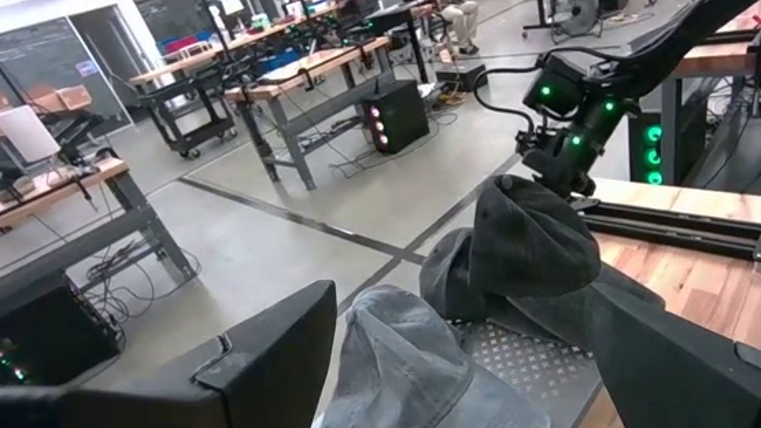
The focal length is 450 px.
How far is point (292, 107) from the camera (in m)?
3.972
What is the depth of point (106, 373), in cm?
232.2
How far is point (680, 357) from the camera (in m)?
0.073
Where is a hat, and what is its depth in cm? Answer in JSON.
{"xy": [425, 416], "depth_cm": 37.2}
